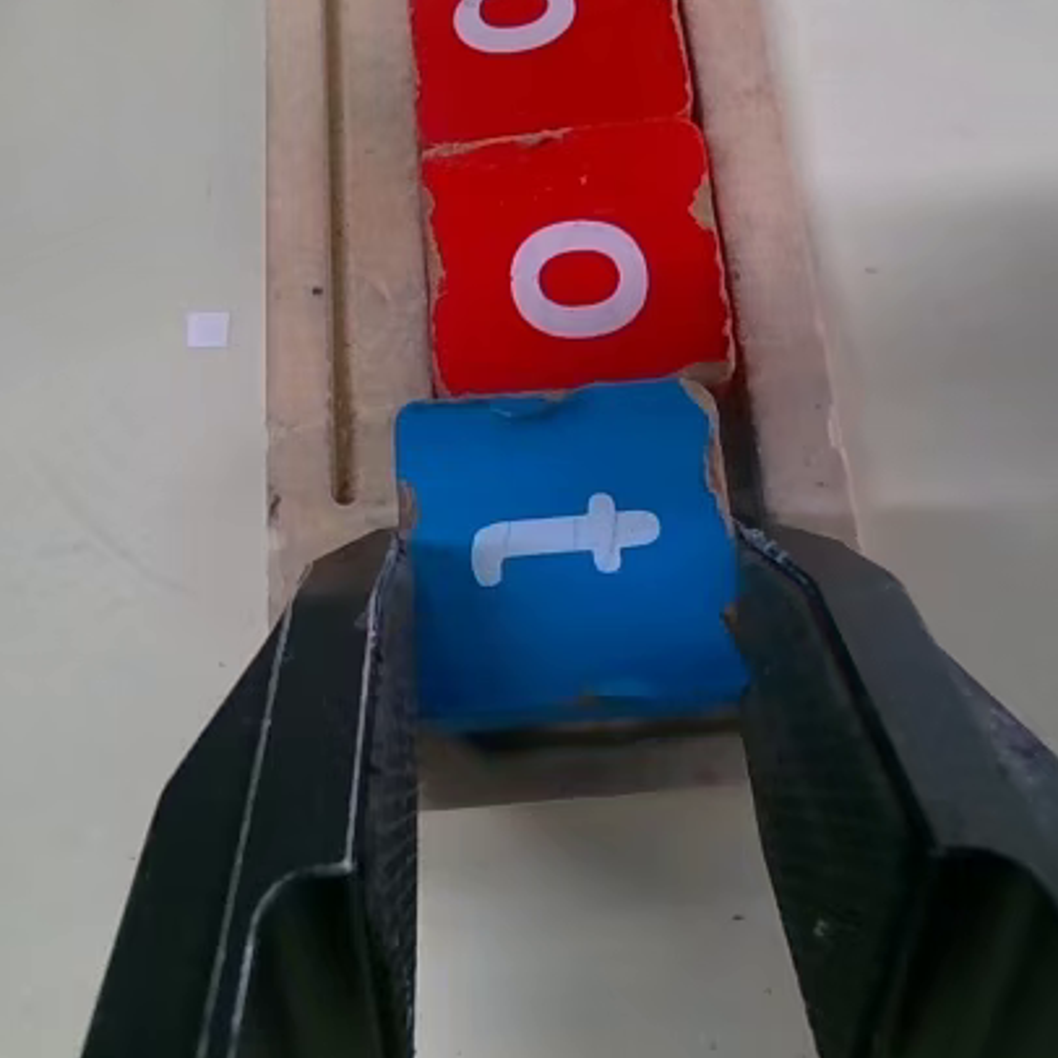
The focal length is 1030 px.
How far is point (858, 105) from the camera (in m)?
0.118
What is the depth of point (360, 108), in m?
0.124
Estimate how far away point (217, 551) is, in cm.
11.4
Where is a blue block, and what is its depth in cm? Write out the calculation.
Pixel: (569, 527)
Opposite edges: (555, 400), (584, 717)
Size in the image = √((584 − 555)² + (717 − 400)²) = 318 px
Actual size ≈ 2.9 cm
Depth = focal length × actual size ÷ size in the image = 1030 × 2.9 ÷ 318 = 9.4 cm
